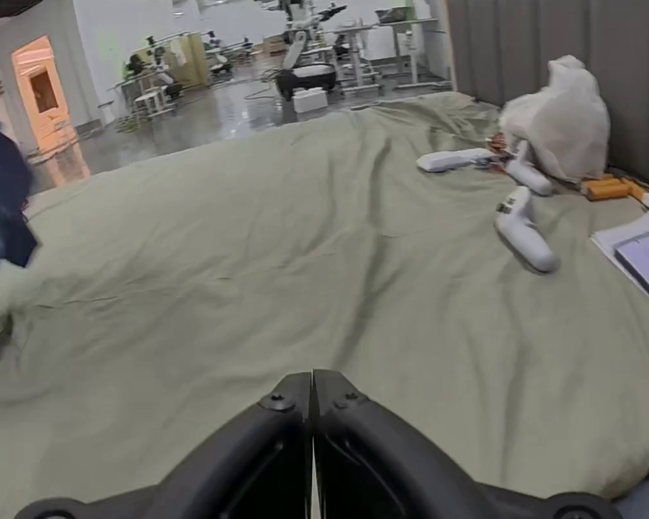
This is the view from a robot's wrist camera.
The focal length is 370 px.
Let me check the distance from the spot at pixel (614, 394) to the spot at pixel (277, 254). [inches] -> 16.8 in.
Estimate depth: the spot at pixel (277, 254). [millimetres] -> 504 mm.
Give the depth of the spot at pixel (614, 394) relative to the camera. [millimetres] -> 233 mm.
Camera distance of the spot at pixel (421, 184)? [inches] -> 23.5 in.
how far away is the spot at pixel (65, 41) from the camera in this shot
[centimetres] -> 471.9 cm.
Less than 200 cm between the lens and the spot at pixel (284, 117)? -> Nope.
